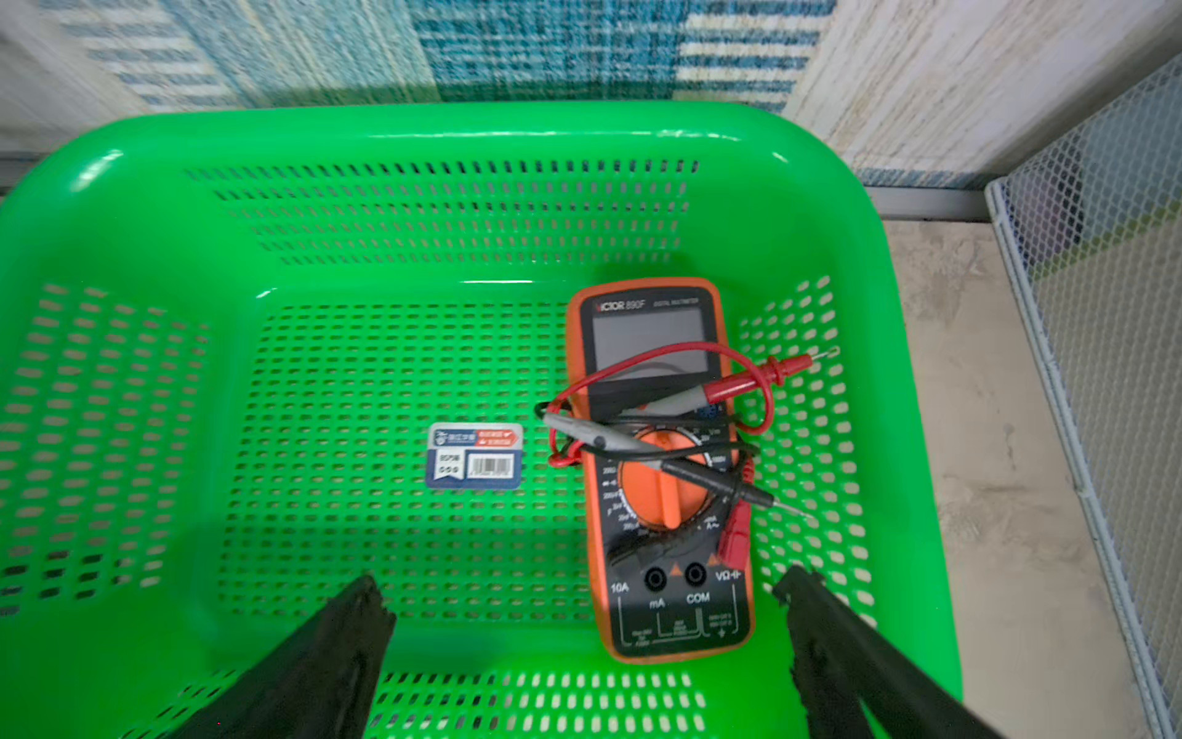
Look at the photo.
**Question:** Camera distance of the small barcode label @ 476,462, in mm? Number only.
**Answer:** 240

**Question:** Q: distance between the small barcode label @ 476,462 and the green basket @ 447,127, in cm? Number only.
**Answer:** 16.0

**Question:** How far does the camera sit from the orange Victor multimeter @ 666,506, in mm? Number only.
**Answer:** 193

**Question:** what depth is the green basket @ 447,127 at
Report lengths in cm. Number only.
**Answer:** 18.2

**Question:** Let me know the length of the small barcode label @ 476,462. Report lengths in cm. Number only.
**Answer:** 5.6

